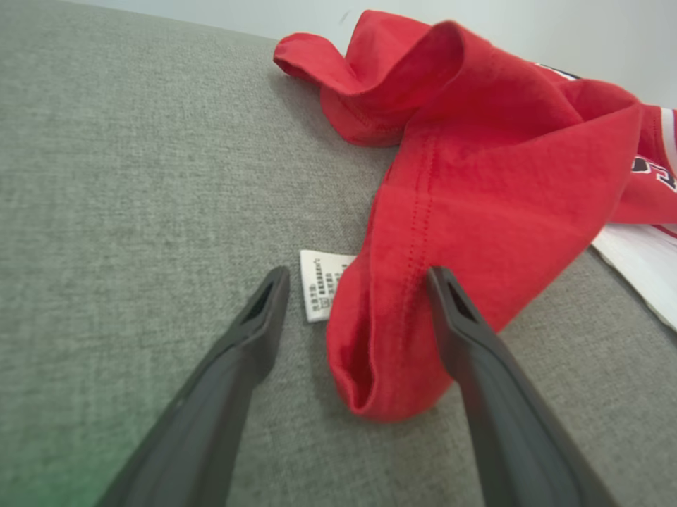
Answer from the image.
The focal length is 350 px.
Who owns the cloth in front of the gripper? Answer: Can't tell from the photo.
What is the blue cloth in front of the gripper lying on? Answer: The cloth is red, not blue; it lies on a grey surface.
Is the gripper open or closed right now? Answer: It's open.
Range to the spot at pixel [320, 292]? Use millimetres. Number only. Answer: 100
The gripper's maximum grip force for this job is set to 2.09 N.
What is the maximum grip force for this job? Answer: 2.09 N
